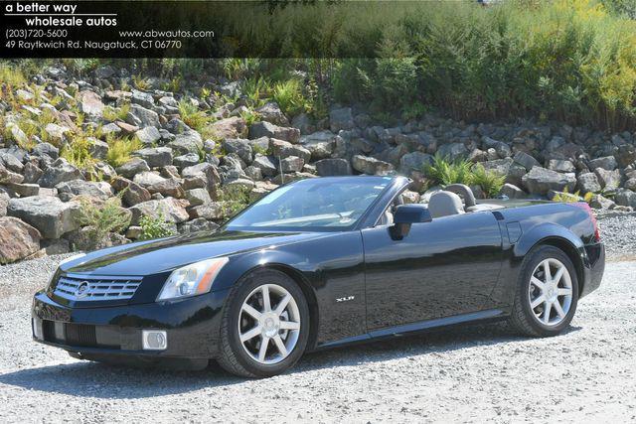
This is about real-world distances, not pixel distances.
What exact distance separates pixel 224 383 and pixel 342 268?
116 centimetres

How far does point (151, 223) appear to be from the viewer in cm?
1468

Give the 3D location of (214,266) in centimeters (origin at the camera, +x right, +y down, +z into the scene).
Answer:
(-65, 34, 626)

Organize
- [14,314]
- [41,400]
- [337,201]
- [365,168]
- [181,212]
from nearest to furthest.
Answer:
[41,400] < [337,201] < [14,314] < [181,212] < [365,168]

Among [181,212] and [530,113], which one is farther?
[530,113]

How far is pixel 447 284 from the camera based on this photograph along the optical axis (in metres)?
7.34

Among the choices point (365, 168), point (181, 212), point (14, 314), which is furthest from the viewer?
point (365, 168)

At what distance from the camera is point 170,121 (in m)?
18.1

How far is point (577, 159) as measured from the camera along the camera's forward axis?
1905 centimetres

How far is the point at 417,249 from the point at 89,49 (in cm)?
1380

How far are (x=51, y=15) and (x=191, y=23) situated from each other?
3.01 metres

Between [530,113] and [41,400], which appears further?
[530,113]

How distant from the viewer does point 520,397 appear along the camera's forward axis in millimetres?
5652

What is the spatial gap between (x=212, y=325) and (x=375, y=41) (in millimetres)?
14931

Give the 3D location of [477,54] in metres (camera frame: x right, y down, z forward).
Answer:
(3.12, -3.09, 19.52)

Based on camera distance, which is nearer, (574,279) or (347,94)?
(574,279)

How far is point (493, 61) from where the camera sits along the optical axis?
776 inches

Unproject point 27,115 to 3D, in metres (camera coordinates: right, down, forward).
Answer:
(-4.79, -1.59, 16.44)

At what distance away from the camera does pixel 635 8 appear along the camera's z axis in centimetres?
2556

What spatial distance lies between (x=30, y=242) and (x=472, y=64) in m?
9.59

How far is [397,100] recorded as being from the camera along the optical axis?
65.8 ft

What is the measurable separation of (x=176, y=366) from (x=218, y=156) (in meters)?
11.3

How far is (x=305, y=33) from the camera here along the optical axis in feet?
69.4
